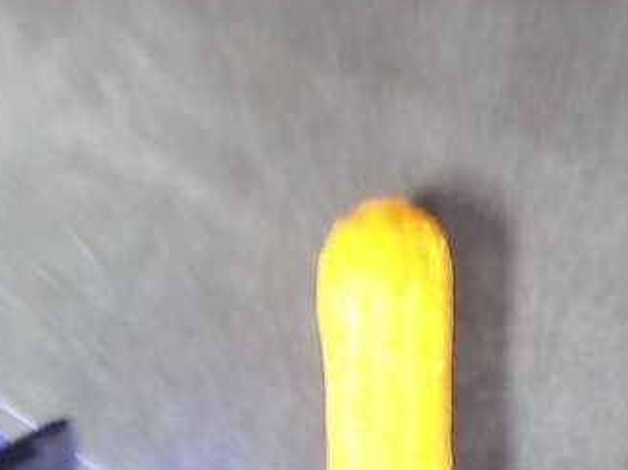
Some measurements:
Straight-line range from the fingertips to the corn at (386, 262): 11.8 cm.
